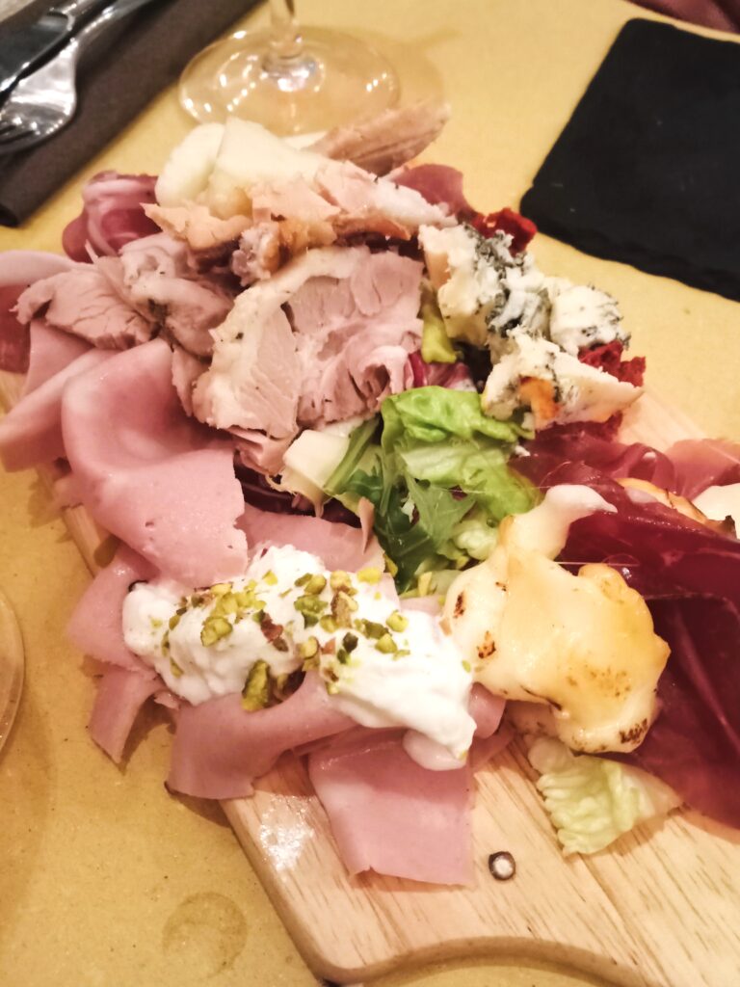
distance camera to the roast pork slice seen at [314, 343] (m): 0.387
closest between the pink cured meat slice seen at [153, 467] and the dark red cured meat seen at [111, 215]: pink cured meat slice
length (the roast pork slice seen at [314, 343]) (m): 0.078
object length the creamy white cheese seen at [306, 634] (m): 0.090
